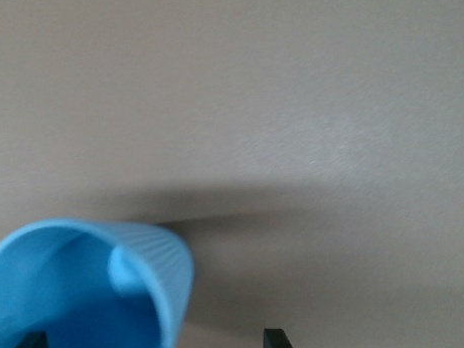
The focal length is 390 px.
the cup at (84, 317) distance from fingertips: 7 cm.
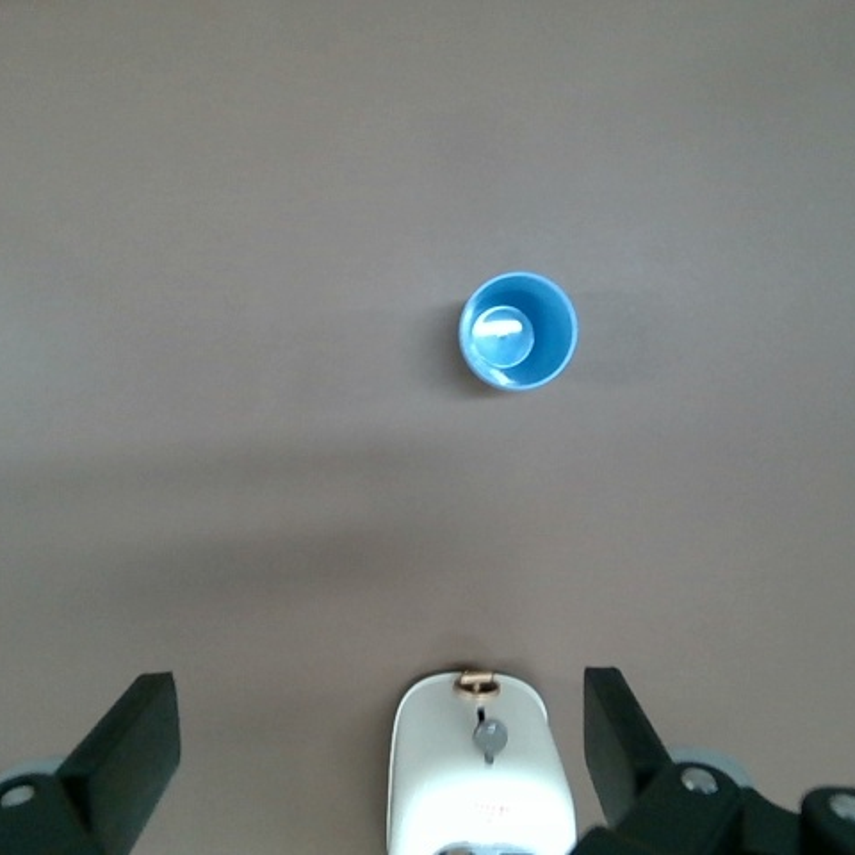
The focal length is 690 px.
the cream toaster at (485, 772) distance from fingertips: 36 cm.
